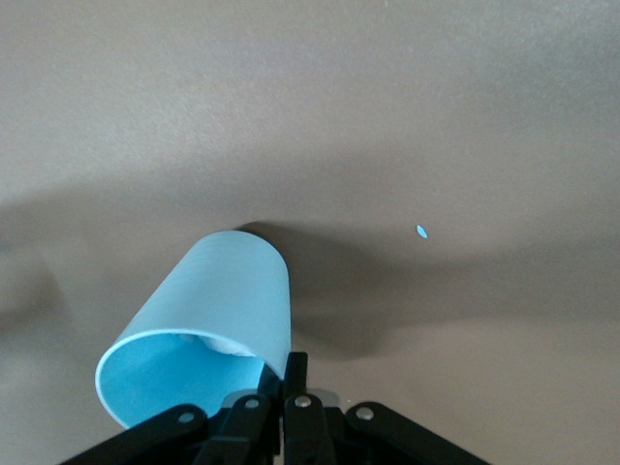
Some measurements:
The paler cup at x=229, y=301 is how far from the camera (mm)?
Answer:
146 mm
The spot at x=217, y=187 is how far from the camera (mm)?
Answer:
204 mm
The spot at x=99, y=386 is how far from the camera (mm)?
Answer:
141 mm
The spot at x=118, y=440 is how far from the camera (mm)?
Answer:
99 mm
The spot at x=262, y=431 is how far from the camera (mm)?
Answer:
104 mm
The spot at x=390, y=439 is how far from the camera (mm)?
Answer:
97 mm
